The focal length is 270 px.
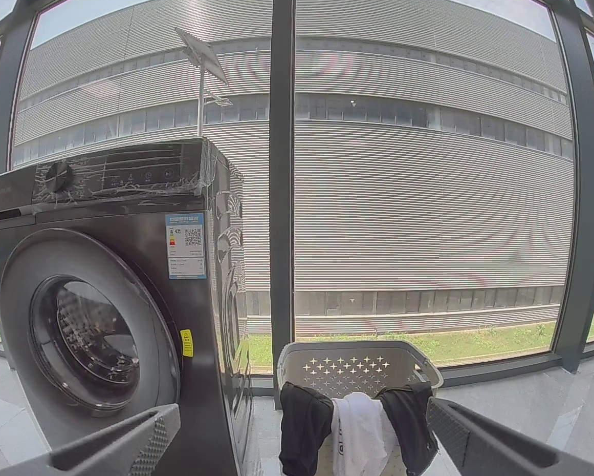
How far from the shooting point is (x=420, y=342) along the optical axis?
0.996m

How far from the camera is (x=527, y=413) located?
0.684 meters

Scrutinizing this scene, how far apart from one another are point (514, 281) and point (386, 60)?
3.537 feet

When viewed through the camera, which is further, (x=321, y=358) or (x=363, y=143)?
(x=363, y=143)

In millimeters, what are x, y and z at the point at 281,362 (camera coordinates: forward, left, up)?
(629, 41, -315)

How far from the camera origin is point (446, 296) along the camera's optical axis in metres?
0.980

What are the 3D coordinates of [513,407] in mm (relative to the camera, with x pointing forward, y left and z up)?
(739, -872, -650)

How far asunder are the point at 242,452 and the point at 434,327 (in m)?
0.863

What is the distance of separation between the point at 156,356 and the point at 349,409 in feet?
1.272

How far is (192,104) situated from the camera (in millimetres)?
953

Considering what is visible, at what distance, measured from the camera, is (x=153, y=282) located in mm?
432

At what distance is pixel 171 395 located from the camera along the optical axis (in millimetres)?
428

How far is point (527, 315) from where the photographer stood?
990 millimetres

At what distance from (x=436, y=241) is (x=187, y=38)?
1267mm

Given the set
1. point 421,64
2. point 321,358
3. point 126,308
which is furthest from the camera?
point 421,64

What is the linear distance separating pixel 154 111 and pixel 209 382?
3.330 ft

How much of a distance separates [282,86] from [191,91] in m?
0.405

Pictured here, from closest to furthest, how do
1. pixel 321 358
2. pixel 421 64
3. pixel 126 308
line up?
1. pixel 126 308
2. pixel 321 358
3. pixel 421 64

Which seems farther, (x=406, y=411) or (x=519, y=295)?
(x=519, y=295)

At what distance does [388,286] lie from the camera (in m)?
0.974

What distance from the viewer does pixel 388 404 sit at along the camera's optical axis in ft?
1.528

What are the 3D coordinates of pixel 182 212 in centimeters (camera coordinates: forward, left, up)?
(42.5, 19.0, 4.4)

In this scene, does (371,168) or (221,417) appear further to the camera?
(371,168)
